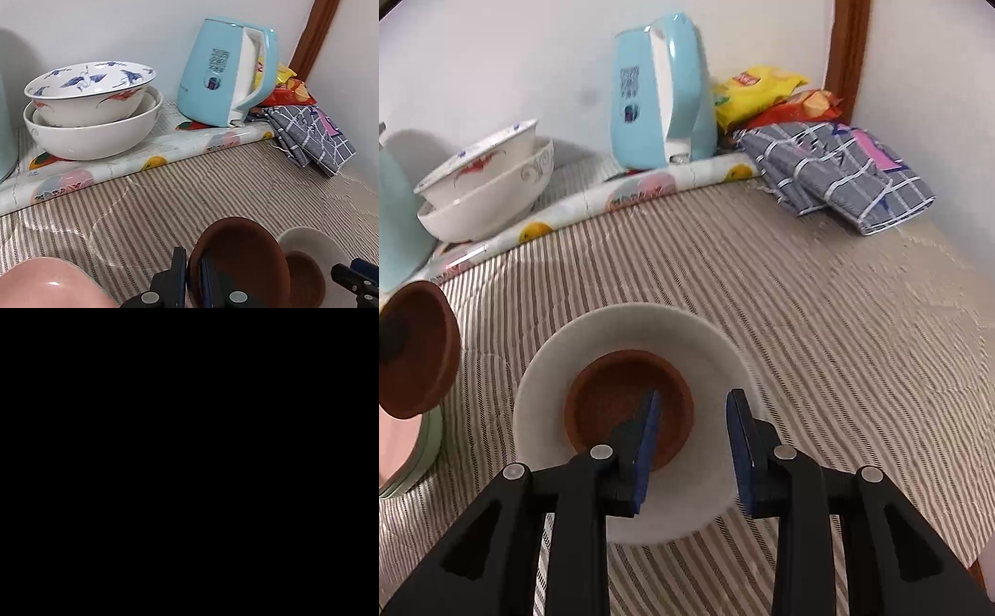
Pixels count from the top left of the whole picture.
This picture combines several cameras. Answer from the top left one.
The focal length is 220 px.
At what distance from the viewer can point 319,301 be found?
16.6 cm

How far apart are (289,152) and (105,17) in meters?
0.42

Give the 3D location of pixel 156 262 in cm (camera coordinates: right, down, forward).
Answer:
(-3.4, 10.8, 20.5)

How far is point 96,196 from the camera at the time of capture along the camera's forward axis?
24.9cm

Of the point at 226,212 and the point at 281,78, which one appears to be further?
the point at 281,78

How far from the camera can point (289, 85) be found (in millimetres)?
514

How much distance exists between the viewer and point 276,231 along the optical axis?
0.27 m

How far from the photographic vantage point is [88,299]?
5.47 inches

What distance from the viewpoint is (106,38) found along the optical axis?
0.33 meters

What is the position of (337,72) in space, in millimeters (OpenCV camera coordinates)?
(481, -299, 595)

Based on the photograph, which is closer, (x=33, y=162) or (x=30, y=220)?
(x=30, y=220)

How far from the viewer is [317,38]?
23.55 inches

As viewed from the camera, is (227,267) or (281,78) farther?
(281,78)

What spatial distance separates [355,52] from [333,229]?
58.8 centimetres

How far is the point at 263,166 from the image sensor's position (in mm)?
381

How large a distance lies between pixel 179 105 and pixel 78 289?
0.36 m

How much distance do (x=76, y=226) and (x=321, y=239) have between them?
27.6cm

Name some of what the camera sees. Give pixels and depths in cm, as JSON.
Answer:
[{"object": "blue kettle", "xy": [228, 75], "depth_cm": 36.3}, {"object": "pink plate", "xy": [24, 301], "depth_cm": 12.2}, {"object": "rolled fruit-print mat", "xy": [108, 173], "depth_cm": 25.9}, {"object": "brown dish", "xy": [246, 257], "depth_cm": 12.5}]
